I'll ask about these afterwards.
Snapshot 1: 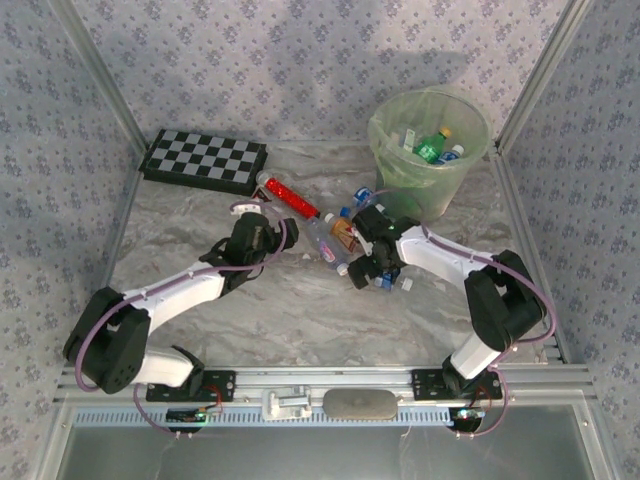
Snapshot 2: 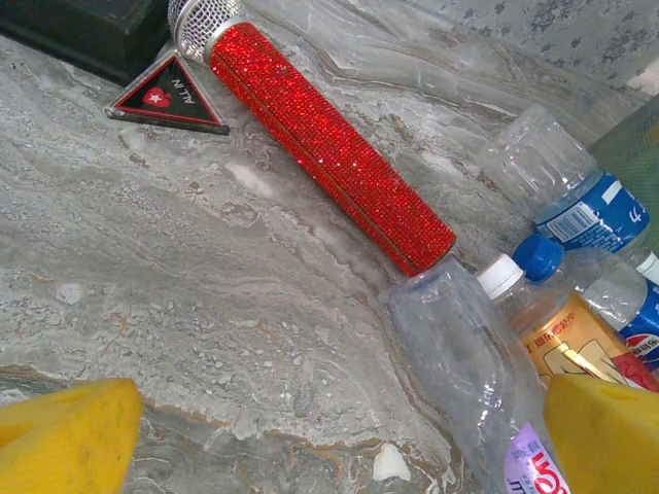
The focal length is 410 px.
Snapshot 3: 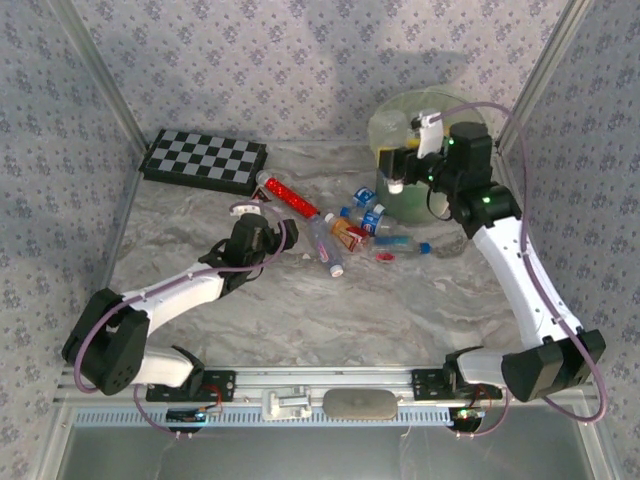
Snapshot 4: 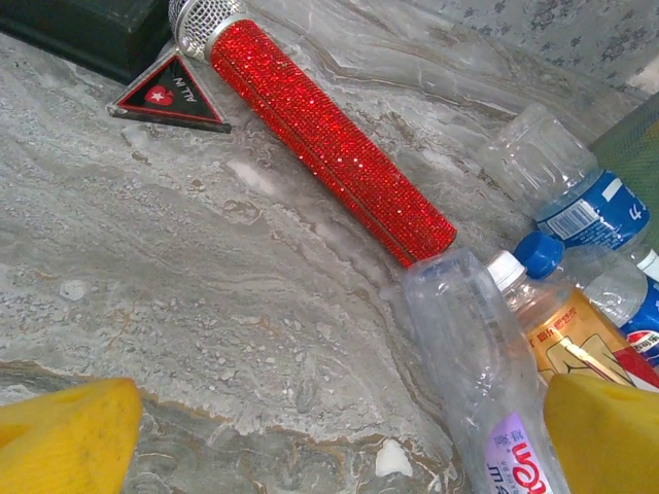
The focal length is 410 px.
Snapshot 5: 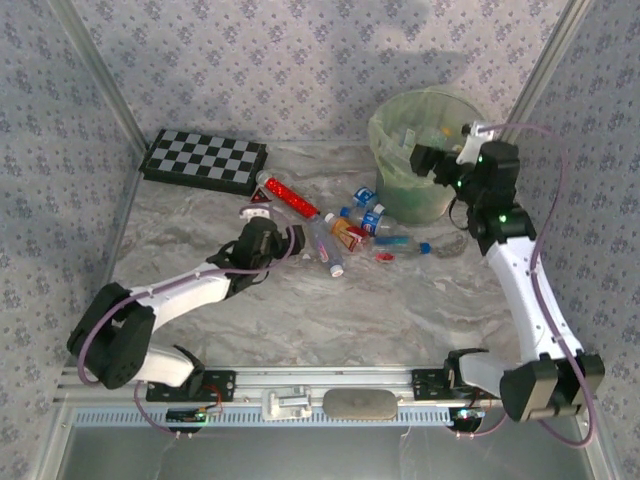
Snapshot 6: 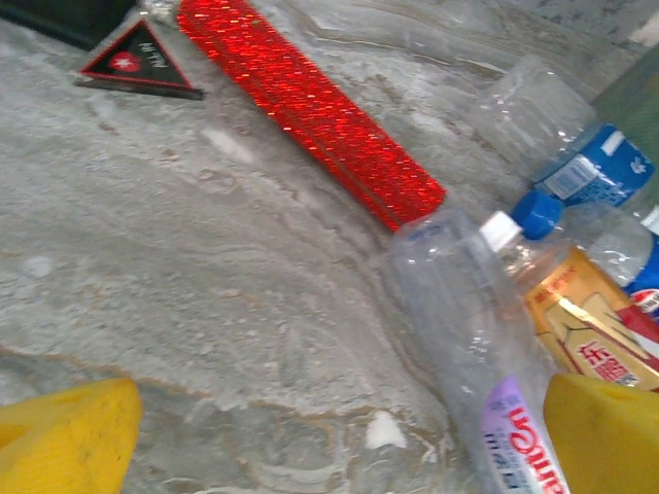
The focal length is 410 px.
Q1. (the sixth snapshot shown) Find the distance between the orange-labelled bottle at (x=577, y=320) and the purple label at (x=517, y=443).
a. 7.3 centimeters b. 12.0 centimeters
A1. a. 7.3 centimeters

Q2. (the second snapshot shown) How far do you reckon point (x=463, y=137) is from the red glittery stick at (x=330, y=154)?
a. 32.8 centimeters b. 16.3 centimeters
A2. b. 16.3 centimeters

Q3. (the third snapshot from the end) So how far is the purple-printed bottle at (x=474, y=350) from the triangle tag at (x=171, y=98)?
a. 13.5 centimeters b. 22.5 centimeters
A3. b. 22.5 centimeters

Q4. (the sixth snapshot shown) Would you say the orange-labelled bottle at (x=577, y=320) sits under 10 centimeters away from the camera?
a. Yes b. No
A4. b. No

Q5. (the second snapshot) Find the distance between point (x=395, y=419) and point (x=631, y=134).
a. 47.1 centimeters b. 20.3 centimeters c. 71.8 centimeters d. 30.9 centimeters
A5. d. 30.9 centimeters

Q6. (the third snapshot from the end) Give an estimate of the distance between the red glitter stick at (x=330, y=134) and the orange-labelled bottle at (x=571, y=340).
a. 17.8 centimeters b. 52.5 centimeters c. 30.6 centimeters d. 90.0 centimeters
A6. a. 17.8 centimeters

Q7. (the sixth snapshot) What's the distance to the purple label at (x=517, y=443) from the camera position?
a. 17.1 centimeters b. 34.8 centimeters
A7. a. 17.1 centimeters

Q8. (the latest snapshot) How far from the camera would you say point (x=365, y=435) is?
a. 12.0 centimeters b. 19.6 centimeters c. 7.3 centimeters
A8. b. 19.6 centimeters

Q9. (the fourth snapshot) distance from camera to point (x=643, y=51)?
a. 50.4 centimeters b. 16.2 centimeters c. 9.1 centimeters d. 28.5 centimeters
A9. a. 50.4 centimeters

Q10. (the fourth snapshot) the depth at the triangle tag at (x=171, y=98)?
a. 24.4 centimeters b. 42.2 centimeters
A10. a. 24.4 centimeters

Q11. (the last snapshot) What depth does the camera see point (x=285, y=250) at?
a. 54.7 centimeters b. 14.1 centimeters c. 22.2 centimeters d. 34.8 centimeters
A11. c. 22.2 centimeters

